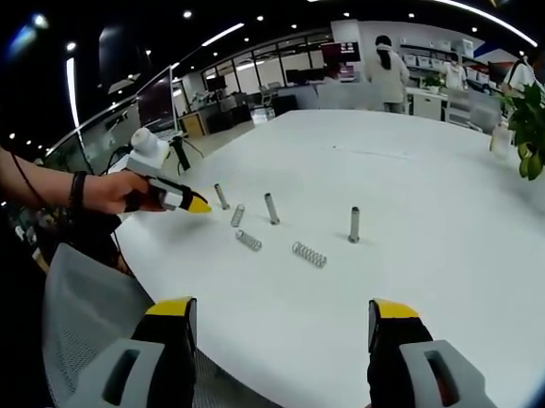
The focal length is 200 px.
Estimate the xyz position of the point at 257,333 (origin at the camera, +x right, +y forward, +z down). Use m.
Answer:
(-0.018, 0.194, 0.148)

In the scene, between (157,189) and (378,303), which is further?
(157,189)

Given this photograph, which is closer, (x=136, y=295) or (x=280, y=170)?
(x=136, y=295)

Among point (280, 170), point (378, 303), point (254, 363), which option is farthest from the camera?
point (280, 170)

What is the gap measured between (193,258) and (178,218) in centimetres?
15.9

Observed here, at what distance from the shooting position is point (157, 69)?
13.440ft

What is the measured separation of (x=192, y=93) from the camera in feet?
17.070

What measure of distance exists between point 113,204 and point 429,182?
618 millimetres

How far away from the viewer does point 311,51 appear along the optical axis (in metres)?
4.422

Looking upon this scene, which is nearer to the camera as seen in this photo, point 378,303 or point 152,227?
point 378,303

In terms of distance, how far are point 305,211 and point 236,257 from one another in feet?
0.470

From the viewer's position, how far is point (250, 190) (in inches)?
18.00

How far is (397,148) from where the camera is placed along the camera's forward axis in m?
0.494

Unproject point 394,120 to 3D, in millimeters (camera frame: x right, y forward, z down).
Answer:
(551, 729, -391)

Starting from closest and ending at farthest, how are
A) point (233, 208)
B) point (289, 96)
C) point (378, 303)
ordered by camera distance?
point (378, 303) < point (233, 208) < point (289, 96)

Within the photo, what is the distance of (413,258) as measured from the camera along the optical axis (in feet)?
0.716

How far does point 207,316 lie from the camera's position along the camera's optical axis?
0.728 ft

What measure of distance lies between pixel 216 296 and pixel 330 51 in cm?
366.2

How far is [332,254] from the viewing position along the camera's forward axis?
10.40 inches

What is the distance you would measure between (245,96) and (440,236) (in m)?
5.893

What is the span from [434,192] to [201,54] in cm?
679.1

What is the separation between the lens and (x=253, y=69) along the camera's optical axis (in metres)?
5.050

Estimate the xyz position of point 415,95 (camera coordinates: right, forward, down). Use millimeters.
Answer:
(1911, 1886, -1523)
